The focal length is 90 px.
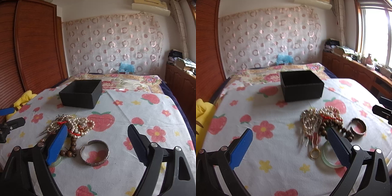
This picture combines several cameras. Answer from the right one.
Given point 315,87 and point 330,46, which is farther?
point 330,46

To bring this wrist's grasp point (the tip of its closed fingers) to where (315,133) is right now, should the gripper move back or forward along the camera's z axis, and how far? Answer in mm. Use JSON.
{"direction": "forward", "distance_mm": 71}

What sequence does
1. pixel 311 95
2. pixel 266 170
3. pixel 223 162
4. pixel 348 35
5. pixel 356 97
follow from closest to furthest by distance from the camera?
pixel 223 162, pixel 266 170, pixel 311 95, pixel 356 97, pixel 348 35

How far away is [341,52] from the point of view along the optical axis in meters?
1.51

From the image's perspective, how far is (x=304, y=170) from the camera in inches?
5.12

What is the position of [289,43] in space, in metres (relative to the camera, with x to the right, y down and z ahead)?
(-0.082, -1.240, 1.854)

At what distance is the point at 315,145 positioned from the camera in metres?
0.17

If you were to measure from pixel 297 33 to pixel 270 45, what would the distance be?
672 mm

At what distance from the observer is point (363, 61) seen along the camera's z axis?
4.265 ft

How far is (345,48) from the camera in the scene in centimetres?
151.6

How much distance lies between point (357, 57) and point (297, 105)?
1.93m

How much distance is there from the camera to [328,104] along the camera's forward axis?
28.6 cm

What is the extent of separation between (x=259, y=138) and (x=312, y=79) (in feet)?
0.94

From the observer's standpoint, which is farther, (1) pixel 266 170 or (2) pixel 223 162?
(1) pixel 266 170

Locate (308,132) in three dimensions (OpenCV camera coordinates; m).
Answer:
(0.033, 0.076, 0.196)

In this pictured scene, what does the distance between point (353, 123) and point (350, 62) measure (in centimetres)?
157.3

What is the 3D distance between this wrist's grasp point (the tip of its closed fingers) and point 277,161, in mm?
84

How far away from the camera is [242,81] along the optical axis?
96.9 cm

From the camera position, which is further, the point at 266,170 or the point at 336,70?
the point at 336,70

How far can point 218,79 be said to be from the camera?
2.862ft

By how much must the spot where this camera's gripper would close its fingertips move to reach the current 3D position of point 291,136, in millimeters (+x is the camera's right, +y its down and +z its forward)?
(0, 43, 64)

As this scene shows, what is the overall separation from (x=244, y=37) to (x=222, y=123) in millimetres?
2061

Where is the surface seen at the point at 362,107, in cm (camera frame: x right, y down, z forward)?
(25.6, 3.2, 27.3)

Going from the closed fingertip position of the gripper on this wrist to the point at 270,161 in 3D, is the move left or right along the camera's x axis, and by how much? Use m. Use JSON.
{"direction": "left", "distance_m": 0.039}

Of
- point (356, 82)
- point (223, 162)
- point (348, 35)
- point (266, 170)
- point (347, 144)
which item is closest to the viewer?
point (223, 162)

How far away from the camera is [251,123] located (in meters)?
0.22

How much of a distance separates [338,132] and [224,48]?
7.893ft
